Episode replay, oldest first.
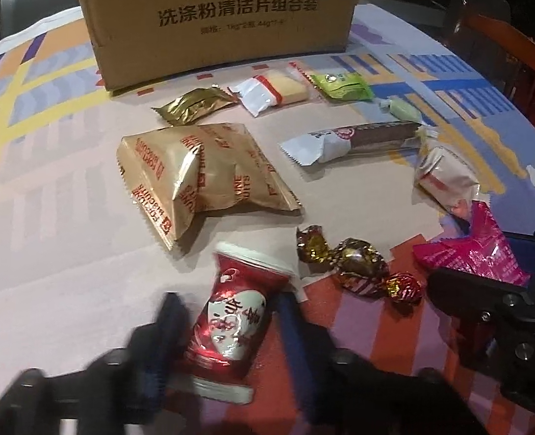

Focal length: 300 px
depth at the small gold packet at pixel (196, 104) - 7.3 inches
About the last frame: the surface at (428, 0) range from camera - 79.4 inches
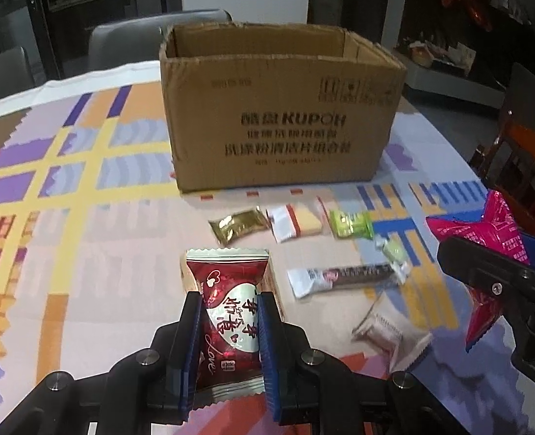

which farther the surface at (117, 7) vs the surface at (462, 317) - the surface at (117, 7)
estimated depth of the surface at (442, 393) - 7.7 inches
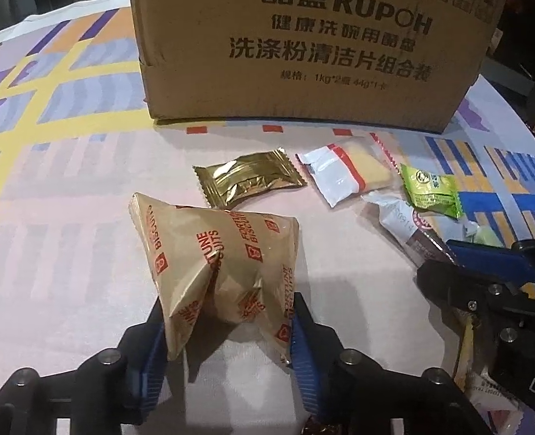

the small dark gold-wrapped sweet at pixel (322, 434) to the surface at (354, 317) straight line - 2.2 inches
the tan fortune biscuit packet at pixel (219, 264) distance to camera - 3.4 inches
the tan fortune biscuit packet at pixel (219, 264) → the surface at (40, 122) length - 8.3 inches
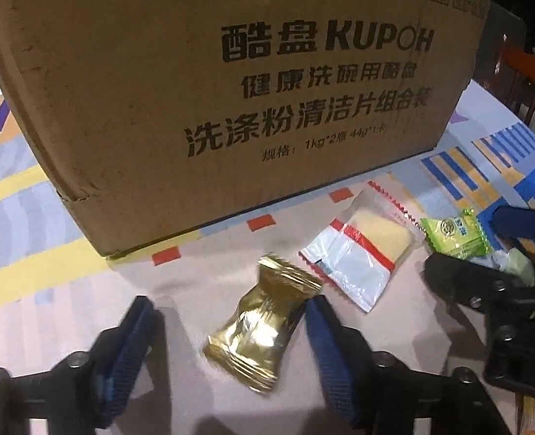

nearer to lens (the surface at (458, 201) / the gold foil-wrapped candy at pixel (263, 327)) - the gold foil-wrapped candy at pixel (263, 327)
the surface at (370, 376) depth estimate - 2.8 inches
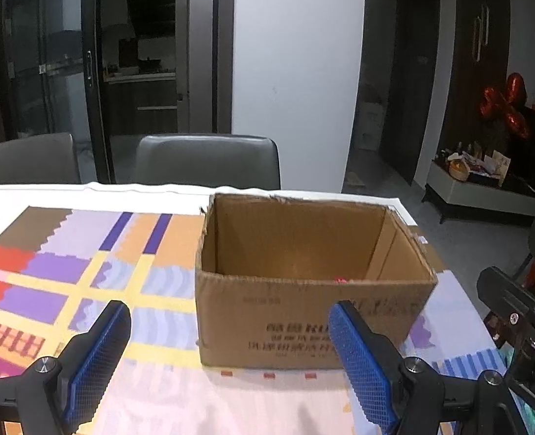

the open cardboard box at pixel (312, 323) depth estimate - 10.6 inches
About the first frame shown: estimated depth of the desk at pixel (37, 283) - 4.7 inches
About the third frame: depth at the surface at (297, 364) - 3.6 inches
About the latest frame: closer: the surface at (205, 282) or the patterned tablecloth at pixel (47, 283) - the surface at (205, 282)
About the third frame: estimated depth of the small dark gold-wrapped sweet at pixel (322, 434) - 3.5 inches
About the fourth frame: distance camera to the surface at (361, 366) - 2.9 inches
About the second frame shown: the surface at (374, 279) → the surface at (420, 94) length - 99.4 inches
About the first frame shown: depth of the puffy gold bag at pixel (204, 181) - 4.8 inches
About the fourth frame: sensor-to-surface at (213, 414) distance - 3.8 inches
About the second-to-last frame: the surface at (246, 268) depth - 5.3 inches
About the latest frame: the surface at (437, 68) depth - 83.5 inches
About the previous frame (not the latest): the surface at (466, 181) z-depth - 7.2 inches
